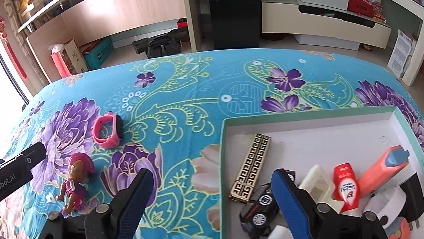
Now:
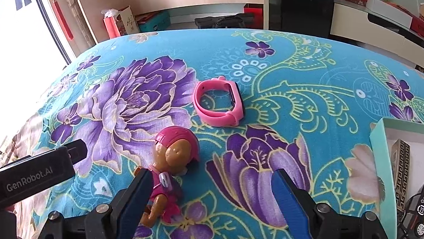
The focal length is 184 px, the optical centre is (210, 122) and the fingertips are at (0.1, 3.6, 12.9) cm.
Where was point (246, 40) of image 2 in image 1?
[138, 72]
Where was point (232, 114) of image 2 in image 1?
[110, 139]
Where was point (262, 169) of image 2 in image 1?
[130, 173]
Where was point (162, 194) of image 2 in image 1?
[72, 194]
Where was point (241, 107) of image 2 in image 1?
[116, 133]
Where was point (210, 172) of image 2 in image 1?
[102, 178]
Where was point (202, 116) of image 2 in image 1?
[96, 143]
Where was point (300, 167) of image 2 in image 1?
[155, 169]
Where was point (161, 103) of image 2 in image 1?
[79, 136]
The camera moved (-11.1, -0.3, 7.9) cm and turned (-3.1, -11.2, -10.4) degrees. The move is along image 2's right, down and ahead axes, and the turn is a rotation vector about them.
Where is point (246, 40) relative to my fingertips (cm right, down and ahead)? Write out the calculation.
Match in image 1: (138, 72)
Lens distortion: too large to triangulate
Depth by eye ≈ 26.9 cm
Right of the camera ≈ 5.6 cm
Down from the camera ≈ -13.2 cm
From the fingertips = (right, down, depth) - fingertips = (5.6, -13.2, 26.9) - (0.1, 3.6, 12.9) = (5.5, -16.8, 14.0) cm
Between the fingers? no
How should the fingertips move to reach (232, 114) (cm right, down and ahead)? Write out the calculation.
Match in image 1: (110, 139)
Lens distortion: too large to triangulate
Depth by eye ≈ 16.6 cm
Right of the camera = (x - centre x) · depth / focal length = (232 - 210) · 16.6 / 184 = 2.0 cm
Down from the camera = (y - centre y) · depth / focal length = (114 - 122) · 16.6 / 184 = -0.7 cm
From the fingertips = (right, down, depth) - fingertips = (2.0, -0.7, 16.6) - (0.1, 3.6, 12.9) = (1.9, -4.3, 3.7) cm
Between the fingers? no
